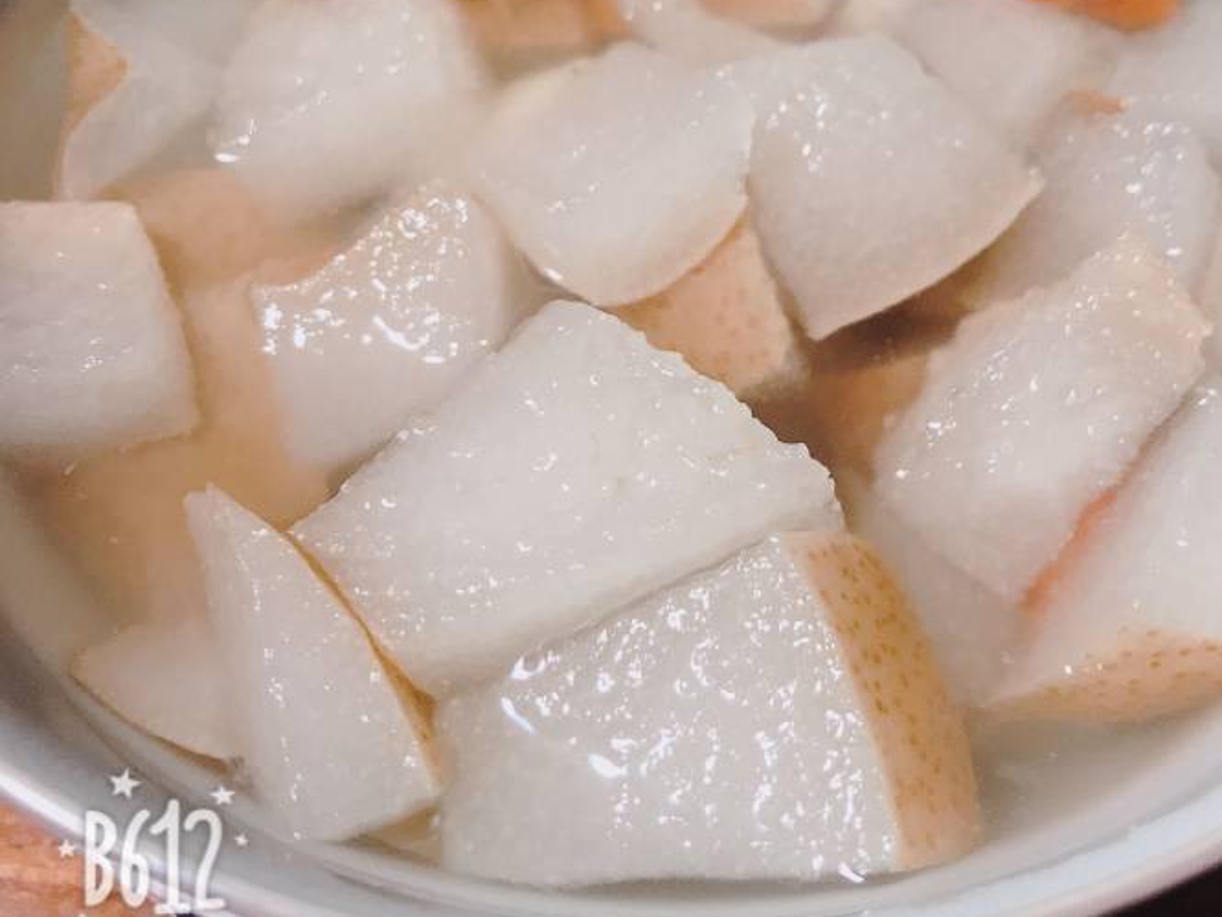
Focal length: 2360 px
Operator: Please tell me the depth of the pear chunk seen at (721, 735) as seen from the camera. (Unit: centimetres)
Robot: 17.1 centimetres
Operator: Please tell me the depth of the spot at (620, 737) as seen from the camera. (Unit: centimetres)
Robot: 17.3 centimetres
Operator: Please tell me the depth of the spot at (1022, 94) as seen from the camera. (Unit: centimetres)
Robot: 21.9 centimetres
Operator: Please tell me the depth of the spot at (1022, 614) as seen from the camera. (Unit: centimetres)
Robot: 19.2 centimetres
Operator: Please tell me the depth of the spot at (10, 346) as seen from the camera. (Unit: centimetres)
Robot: 19.0 centimetres
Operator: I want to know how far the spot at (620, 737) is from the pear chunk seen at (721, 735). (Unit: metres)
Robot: 0.008 metres
